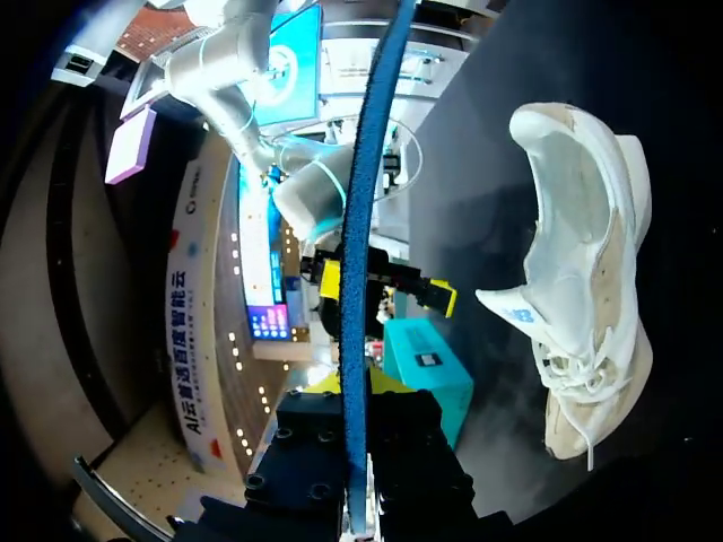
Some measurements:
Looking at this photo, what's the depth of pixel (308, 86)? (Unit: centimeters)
111.2cm.
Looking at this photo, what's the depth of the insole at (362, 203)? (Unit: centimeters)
6.0cm.
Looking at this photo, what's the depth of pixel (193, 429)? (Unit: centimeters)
423.1cm.
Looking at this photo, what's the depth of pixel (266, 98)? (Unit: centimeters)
113.8cm.
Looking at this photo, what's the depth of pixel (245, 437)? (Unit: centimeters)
546.0cm.
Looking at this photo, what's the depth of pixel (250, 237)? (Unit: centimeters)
630.6cm.
